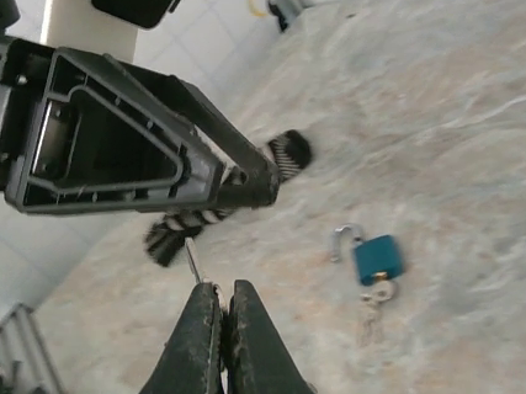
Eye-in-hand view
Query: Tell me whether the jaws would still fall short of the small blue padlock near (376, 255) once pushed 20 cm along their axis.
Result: Yes
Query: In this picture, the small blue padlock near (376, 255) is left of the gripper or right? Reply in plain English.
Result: Right!
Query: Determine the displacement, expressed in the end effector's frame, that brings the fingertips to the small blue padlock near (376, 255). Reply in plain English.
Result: It's 13.1 cm to the right, 19.6 cm down and 24.8 cm forward.
